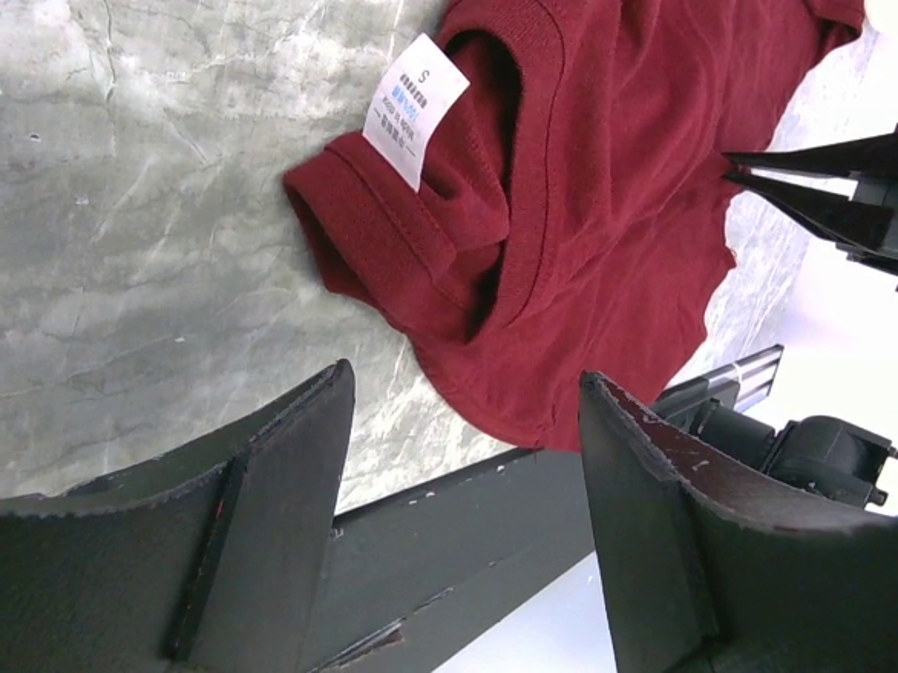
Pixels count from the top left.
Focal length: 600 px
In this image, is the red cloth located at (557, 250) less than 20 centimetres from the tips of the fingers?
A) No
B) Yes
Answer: B) Yes
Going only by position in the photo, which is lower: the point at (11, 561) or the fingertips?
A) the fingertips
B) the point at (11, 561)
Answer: B) the point at (11, 561)
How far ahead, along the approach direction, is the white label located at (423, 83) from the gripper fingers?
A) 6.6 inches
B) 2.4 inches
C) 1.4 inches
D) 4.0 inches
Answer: B) 2.4 inches
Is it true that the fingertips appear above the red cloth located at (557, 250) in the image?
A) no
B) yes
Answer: A) no
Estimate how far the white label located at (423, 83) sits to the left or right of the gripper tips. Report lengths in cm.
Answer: 1.1 centimetres left.
